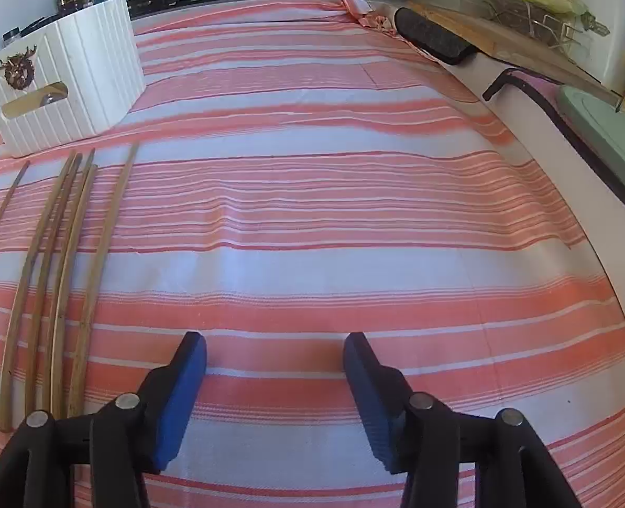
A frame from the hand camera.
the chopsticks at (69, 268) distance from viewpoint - 5.5 inches
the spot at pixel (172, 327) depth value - 5.0 inches
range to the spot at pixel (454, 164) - 8.1 inches
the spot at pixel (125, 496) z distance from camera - 1.6 inches
